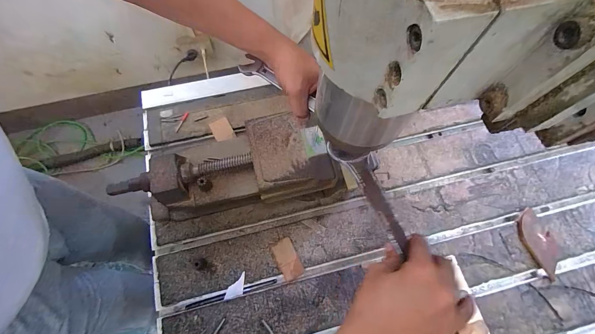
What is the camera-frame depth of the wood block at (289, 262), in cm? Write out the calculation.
Opposite edges: (278, 240), (296, 279)
Physical size parallel to the image plane: about 7.4 cm
Size in the image = sqrt((296 - 278)^2 + (279 - 240)^2) = 43 px
Focal length: about 280 px
Depth = focal length * physical size / size in the image = 280 * 7.4 / 43 = 48.2 cm
